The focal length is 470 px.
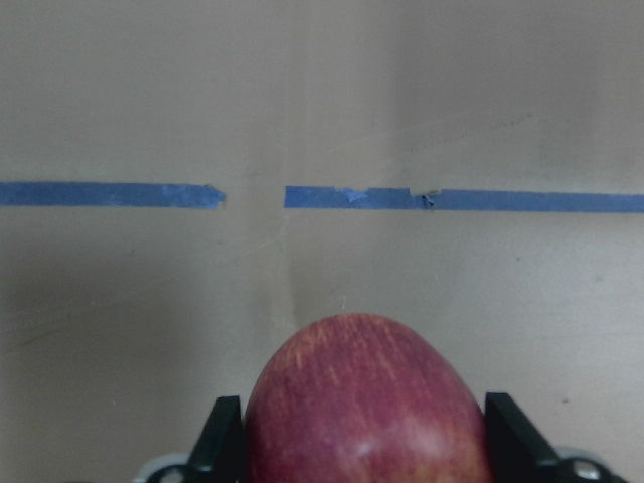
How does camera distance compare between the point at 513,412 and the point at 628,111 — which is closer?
the point at 513,412

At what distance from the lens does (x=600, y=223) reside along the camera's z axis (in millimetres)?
240

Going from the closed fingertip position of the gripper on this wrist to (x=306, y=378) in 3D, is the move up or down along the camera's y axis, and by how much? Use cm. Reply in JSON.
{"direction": "up", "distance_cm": 1.8}

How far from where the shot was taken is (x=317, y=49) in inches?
7.91

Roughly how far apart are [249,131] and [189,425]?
5.37 inches

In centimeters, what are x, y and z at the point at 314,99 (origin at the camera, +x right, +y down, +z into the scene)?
(-0.4, -6.3, 20.4)

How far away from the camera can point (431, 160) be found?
21.8cm

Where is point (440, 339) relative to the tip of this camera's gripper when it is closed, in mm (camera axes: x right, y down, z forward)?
(45, -9, 73)

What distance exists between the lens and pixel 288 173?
20.7 centimetres

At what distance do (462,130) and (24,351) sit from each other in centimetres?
21.7

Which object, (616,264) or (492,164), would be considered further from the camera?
(616,264)

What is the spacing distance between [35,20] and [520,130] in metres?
0.21

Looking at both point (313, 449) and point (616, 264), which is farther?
point (616, 264)

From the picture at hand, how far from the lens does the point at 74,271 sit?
7.73 inches

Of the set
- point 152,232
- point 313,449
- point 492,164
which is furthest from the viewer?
point 492,164

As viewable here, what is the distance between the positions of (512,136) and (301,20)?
112mm

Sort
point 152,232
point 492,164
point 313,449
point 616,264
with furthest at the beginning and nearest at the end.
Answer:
point 616,264, point 492,164, point 152,232, point 313,449

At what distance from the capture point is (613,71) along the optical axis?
0.23 meters

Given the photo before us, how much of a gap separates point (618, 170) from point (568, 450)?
0.497 ft

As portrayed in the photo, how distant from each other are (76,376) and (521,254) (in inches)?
8.49

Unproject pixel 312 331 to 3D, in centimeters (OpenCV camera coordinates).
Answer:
(-0.4, 3.0, 15.8)

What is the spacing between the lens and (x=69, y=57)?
184mm

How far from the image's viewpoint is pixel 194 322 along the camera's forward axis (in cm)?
20.9

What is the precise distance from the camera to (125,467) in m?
0.21

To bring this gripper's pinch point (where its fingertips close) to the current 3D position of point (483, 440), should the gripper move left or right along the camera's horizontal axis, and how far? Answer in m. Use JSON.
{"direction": "right", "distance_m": 0.032}

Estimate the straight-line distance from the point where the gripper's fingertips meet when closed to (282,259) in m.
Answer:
0.08

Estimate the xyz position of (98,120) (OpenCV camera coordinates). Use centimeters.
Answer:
(-9.2, -5.0, 18.9)
